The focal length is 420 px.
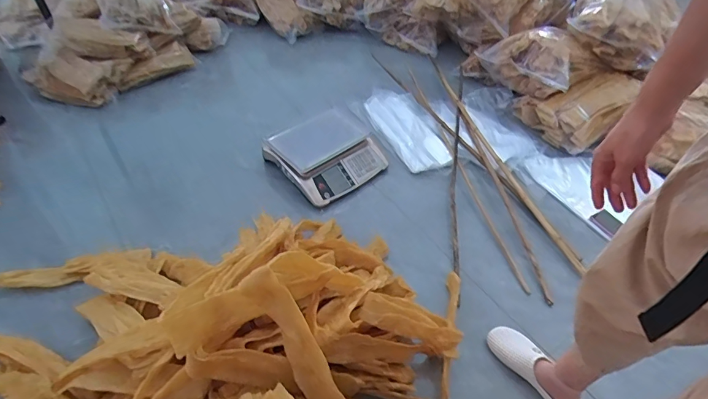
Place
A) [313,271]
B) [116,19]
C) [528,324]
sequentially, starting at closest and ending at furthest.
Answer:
[313,271]
[528,324]
[116,19]

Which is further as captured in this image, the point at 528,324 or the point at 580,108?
the point at 580,108

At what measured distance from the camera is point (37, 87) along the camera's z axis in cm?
170.1

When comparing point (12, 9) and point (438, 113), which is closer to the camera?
point (438, 113)

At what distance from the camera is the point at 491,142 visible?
1503 millimetres

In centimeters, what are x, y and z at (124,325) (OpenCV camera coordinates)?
(-51.9, 28.5, 95.1)

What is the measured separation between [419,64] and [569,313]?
1.145 metres

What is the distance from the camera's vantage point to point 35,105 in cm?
170.3

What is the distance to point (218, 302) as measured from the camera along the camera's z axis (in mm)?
765

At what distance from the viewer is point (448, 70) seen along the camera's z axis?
1786 millimetres

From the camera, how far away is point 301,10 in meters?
1.930

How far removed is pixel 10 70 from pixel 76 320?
147.8cm

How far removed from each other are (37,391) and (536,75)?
1.690 meters

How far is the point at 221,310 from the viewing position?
770 mm

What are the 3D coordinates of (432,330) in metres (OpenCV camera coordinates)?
(0.180, 0.301, 0.968)

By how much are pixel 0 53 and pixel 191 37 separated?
925 millimetres

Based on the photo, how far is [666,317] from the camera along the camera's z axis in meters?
0.430

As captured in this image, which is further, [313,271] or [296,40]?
[296,40]

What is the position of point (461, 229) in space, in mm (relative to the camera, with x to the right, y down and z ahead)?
(327, 92, 1281)

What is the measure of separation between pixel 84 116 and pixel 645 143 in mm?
1839

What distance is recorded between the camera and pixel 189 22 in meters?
1.932

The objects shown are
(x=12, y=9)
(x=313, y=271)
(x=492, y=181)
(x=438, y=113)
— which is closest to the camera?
(x=313, y=271)

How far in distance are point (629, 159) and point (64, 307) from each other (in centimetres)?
127.8
